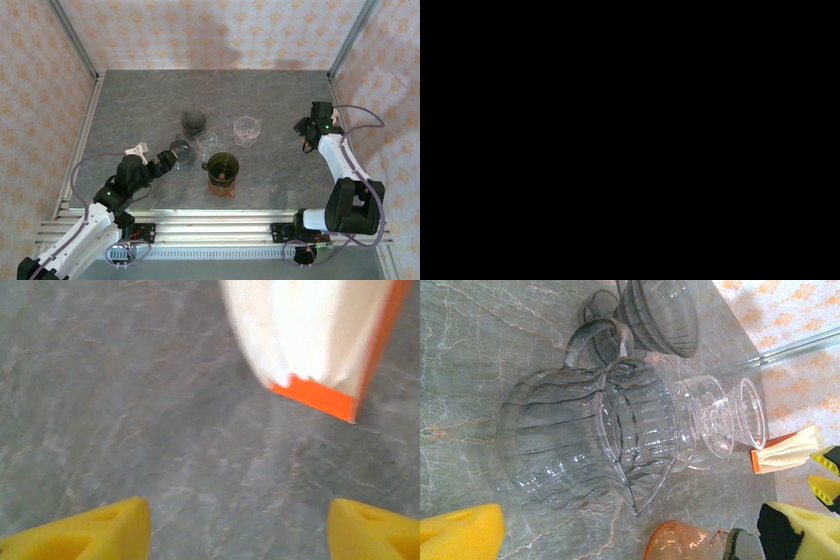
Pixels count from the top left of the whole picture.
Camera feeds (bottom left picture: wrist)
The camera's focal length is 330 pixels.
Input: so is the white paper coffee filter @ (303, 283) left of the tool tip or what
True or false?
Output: False
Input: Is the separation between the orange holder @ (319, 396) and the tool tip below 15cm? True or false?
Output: True
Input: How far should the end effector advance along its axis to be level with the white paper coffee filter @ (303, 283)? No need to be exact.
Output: 3in
